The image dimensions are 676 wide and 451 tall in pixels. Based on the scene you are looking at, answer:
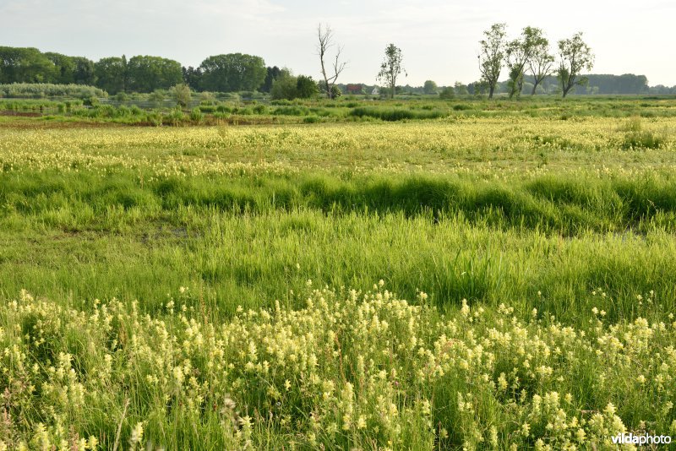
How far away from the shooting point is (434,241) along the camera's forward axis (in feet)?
21.2

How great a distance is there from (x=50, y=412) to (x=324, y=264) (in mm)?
3276

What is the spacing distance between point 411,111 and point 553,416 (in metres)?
39.6

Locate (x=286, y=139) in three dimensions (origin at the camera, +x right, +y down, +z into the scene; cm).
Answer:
(-214, -360, 2005)

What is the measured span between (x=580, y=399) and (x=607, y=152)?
48.2 ft

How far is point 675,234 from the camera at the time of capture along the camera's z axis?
7164 millimetres

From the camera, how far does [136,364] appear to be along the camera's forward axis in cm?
313

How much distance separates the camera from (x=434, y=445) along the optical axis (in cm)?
259

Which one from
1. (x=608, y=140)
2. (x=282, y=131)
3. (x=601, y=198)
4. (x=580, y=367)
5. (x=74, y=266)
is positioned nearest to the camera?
(x=580, y=367)

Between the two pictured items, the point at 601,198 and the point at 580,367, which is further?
the point at 601,198

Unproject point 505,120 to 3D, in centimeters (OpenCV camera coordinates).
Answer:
(1181, -741, 3366)

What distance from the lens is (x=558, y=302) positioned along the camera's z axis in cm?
453

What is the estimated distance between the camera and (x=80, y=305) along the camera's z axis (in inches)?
190

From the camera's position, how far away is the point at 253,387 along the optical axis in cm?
310

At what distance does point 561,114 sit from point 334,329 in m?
40.6

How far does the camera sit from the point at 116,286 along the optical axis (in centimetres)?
521

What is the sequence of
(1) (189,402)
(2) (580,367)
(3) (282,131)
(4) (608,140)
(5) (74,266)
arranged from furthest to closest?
(3) (282,131) → (4) (608,140) → (5) (74,266) → (2) (580,367) → (1) (189,402)

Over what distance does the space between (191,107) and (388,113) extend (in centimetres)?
2875

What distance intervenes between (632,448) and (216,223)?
6.69 meters

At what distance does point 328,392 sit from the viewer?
9.02ft

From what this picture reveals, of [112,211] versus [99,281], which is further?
[112,211]

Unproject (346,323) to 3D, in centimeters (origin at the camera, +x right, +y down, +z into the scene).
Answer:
(7, 81, 394)

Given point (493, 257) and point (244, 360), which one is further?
point (493, 257)
